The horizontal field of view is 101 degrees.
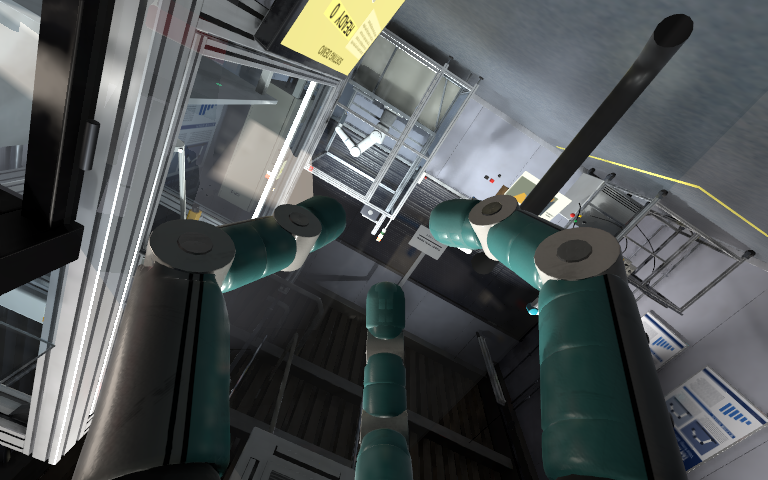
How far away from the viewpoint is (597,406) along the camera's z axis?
4.9cm

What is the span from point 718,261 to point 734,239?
66.8cm

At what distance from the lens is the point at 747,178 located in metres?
1.58

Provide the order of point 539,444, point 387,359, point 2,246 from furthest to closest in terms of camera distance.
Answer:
1. point 539,444
2. point 2,246
3. point 387,359

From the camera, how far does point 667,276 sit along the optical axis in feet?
12.98

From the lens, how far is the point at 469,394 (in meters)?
5.68

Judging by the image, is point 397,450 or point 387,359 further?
point 387,359

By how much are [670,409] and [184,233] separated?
466.2 cm

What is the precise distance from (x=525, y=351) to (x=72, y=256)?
615.0cm

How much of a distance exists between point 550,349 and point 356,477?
0.267 feet

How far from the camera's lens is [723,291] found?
132.11 inches

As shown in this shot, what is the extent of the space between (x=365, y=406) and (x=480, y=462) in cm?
556.6

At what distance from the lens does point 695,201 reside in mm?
2597

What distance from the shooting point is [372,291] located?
0.14 meters

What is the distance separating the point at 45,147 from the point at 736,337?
474.8 cm

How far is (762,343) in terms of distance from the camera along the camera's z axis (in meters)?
2.89

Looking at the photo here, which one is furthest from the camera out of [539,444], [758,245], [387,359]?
[539,444]

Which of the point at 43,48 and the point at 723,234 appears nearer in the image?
the point at 43,48

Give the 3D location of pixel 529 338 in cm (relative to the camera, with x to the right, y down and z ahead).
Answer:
(254.5, 172.3, 556.7)

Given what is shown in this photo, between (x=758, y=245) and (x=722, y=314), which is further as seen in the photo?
(x=722, y=314)

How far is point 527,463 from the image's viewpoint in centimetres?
424.6

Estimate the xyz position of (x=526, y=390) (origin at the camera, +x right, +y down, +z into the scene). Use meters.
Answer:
(2.245, 2.371, 5.015)

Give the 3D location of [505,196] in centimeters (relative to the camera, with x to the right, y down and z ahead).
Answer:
(4.0, -1.4, 10.6)
